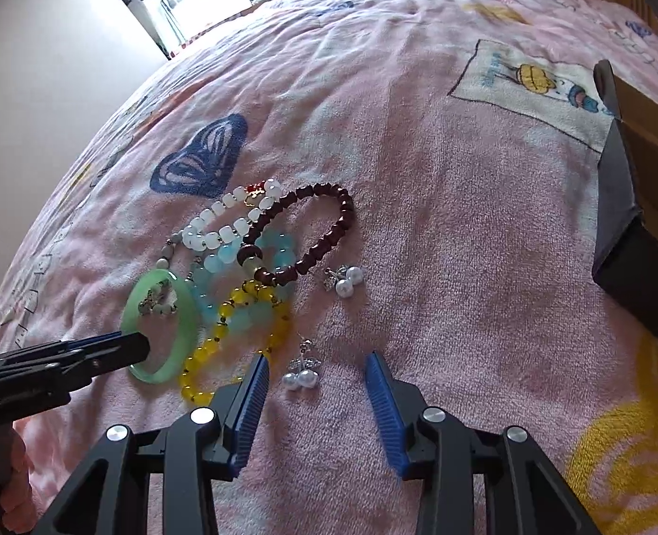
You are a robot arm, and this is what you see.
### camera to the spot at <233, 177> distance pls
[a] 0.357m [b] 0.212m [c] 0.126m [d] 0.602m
b

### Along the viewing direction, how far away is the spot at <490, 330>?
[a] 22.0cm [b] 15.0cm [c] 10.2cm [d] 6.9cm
c

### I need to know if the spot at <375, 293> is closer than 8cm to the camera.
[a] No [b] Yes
a

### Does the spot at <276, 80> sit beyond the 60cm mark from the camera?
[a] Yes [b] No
b

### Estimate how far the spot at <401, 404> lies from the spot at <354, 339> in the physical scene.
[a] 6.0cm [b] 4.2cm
b

